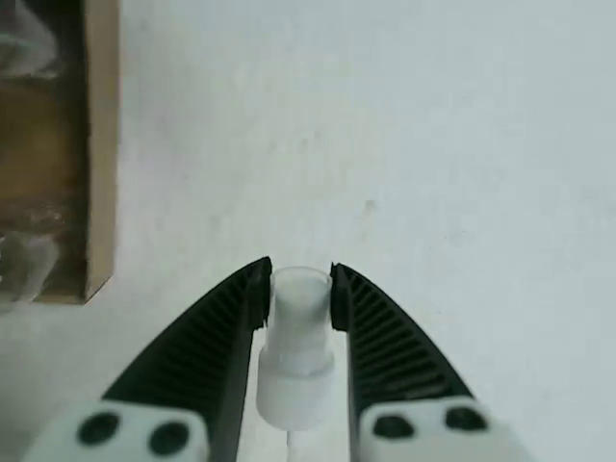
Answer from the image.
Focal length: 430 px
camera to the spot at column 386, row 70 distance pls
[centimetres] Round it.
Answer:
26cm or so.
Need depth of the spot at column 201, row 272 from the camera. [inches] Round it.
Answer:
Roughly 10in.
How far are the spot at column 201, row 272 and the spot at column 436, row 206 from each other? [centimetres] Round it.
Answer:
Roughly 15cm in a straight line.
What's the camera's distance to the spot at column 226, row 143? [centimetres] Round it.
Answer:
The spot at column 226, row 143 sits about 26cm away.
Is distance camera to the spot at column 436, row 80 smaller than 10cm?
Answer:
no
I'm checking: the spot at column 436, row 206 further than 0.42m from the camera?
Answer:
no
